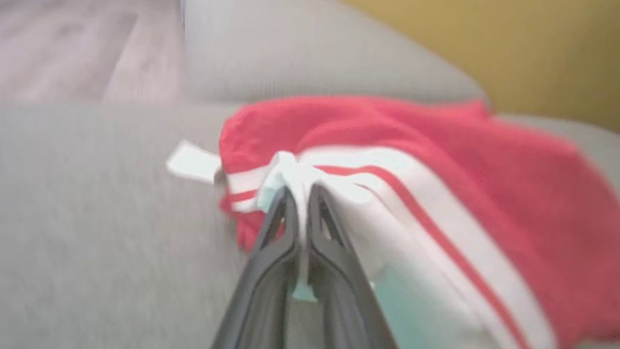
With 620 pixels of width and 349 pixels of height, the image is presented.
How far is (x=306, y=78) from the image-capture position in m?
0.53

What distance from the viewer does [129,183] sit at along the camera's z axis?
0.21 meters

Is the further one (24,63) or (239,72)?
(24,63)

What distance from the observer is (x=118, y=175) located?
0.22 meters

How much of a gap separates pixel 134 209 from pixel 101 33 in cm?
172.7

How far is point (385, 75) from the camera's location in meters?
0.59

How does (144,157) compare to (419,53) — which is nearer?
(144,157)

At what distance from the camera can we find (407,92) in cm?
57.6

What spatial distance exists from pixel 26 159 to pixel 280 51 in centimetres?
43.3

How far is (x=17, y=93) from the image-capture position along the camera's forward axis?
970 mm

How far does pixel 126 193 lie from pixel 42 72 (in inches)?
50.28

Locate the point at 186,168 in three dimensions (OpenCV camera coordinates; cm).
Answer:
(-8.5, -0.4, 23.1)

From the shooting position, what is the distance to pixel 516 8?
0.67m

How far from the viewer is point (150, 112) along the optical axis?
0.975 feet

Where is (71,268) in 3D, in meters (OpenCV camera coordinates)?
(-0.113, 0.045, 0.156)

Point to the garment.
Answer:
(468,196)

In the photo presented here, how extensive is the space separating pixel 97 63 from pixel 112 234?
137.1cm

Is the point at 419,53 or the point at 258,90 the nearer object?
the point at 258,90
